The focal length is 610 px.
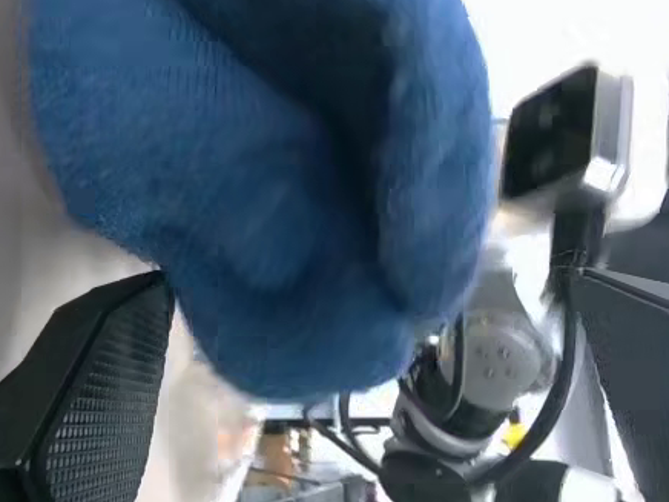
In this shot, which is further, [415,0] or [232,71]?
[232,71]

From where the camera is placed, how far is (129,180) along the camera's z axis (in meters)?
0.09

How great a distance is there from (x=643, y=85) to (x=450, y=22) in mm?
129

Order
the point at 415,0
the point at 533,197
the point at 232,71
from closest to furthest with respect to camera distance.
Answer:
the point at 415,0 → the point at 232,71 → the point at 533,197

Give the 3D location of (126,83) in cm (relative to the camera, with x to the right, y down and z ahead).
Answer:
(-3.1, -2.5, 8.7)

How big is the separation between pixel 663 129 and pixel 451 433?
0.662 ft

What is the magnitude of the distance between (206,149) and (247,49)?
0.02m

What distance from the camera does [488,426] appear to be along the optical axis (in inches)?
12.25

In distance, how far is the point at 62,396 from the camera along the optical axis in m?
0.06

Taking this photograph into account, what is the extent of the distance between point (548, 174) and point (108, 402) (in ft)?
0.50

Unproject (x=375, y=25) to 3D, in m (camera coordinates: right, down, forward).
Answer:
(0.005, -0.028, 0.073)

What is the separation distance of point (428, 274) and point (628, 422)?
0.04 meters

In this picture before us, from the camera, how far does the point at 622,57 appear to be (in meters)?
0.17

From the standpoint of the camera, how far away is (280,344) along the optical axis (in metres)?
0.10

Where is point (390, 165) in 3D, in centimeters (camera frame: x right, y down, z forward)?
(0.7, -1.1, 7.8)

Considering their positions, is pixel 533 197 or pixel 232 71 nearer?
pixel 232 71

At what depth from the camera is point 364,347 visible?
0.299 feet

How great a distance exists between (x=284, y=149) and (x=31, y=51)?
0.135 feet

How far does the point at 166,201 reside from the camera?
93 millimetres

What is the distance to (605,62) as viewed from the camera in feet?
0.57

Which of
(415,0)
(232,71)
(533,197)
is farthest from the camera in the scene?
(533,197)

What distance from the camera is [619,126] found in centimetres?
17.1
